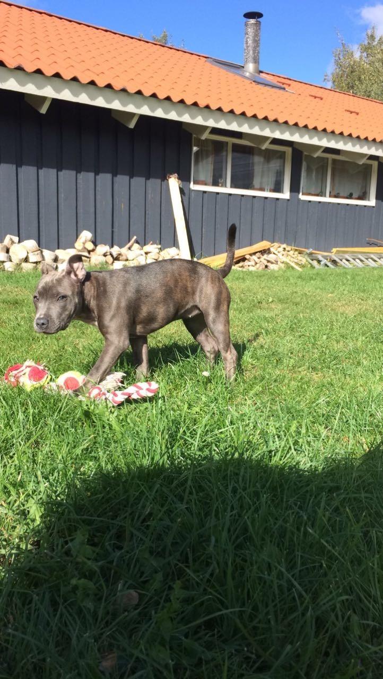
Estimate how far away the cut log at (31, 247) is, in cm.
959.4
